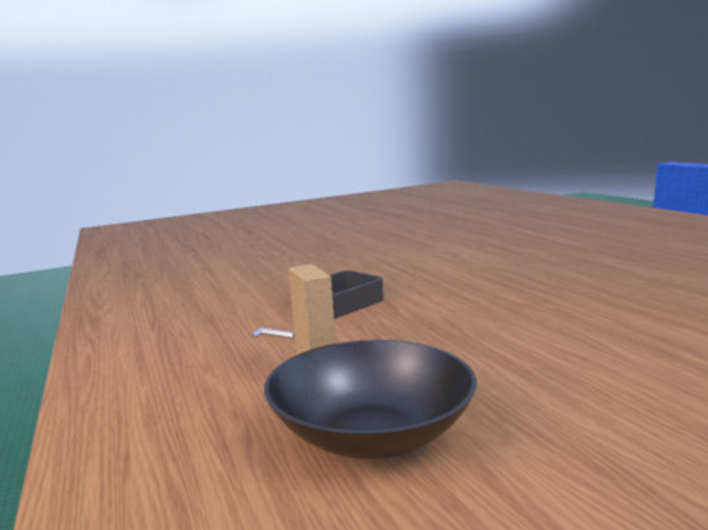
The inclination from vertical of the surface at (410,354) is 26°.
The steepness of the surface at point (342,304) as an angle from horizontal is 90°.
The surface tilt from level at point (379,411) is 1°.
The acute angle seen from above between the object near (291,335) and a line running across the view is 27°.
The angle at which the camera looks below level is 14°.
